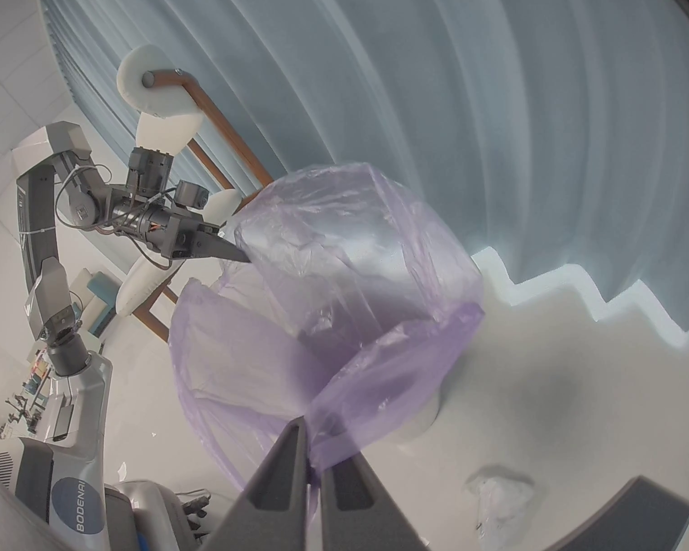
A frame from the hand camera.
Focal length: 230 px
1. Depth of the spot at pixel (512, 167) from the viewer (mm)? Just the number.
332
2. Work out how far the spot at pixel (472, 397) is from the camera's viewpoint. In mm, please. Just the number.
397
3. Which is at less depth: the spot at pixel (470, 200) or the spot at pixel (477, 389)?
spot at pixel (477, 389)
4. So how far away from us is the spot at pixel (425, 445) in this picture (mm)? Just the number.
366
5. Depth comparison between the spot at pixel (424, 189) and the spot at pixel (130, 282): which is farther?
spot at pixel (424, 189)
